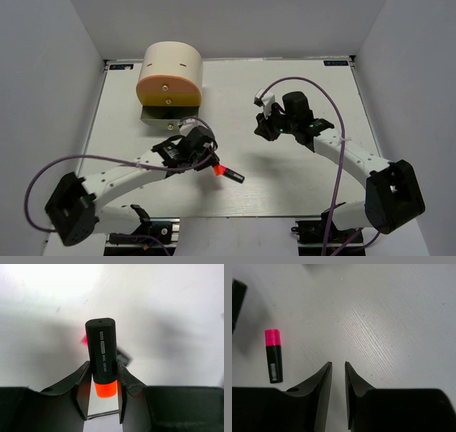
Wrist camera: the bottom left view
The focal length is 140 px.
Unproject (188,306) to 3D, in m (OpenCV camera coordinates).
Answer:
(0.172, -0.094, 0.295)

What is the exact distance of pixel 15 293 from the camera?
0.523ft

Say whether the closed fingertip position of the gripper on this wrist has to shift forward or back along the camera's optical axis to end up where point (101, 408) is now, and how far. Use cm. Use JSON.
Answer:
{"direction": "back", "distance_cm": 3.3}

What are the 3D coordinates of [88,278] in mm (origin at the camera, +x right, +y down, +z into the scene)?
(-29, -98, 188)

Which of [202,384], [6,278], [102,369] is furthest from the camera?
[202,384]

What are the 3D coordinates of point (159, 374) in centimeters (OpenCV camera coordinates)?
(12.3, 6.3, 33.8)

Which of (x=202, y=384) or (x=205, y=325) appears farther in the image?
(x=202, y=384)

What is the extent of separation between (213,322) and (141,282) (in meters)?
0.26

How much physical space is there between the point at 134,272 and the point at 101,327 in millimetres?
153

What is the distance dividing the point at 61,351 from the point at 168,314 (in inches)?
8.60

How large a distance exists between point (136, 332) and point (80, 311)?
0.368ft

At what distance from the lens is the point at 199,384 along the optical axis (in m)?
0.46

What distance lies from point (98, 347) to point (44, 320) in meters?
0.11

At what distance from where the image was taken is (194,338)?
13.71 inches

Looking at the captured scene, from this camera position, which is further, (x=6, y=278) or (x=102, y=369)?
(x=6, y=278)

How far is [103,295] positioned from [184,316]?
20.0 cm

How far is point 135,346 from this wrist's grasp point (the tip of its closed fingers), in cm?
13.6

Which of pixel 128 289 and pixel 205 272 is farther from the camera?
pixel 205 272

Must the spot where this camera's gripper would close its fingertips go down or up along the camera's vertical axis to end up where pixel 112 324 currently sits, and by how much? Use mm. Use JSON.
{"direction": "up", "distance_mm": 36}

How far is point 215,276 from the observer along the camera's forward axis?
298mm

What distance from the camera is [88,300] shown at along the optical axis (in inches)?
7.84

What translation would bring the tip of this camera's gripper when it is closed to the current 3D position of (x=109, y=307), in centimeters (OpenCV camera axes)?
(0.5, -8.3, 6.8)

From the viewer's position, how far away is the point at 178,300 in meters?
0.28

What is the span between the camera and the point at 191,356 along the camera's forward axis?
37.4 centimetres

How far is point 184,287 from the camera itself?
0.27 meters

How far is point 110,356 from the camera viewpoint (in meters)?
0.13

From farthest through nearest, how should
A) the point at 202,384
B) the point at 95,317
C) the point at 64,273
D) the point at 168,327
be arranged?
the point at 202,384, the point at 168,327, the point at 95,317, the point at 64,273
